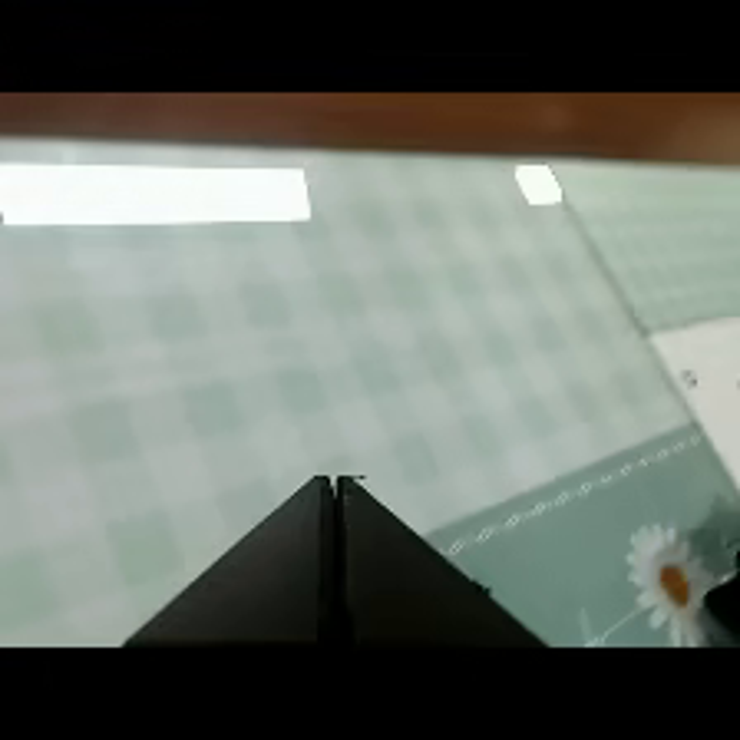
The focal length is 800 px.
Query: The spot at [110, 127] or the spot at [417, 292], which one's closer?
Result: The spot at [110, 127]
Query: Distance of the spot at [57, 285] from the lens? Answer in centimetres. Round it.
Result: 52 cm
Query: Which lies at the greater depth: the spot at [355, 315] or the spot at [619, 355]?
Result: The spot at [619, 355]
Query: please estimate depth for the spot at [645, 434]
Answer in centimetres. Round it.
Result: 81 cm
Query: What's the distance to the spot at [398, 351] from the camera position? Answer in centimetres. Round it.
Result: 67 cm
